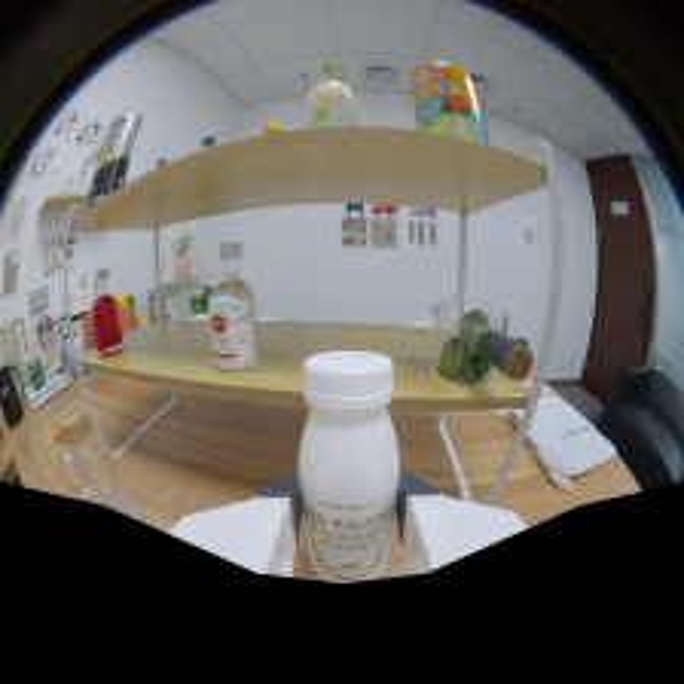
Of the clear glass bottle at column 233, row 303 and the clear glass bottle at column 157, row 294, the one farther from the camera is the clear glass bottle at column 157, row 294.
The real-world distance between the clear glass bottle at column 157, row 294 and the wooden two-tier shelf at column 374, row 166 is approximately 39 cm.
